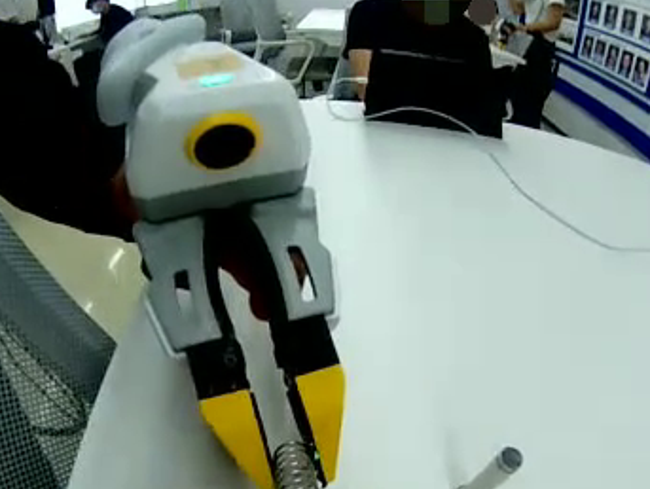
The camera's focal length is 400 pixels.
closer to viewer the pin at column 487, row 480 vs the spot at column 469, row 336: the pin at column 487, row 480
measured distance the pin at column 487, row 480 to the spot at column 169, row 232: 7.0 in
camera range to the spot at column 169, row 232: 6.6 in
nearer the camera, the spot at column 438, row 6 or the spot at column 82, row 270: the spot at column 438, row 6
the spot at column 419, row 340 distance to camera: 10.2 in
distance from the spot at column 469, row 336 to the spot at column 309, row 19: 102.9 in
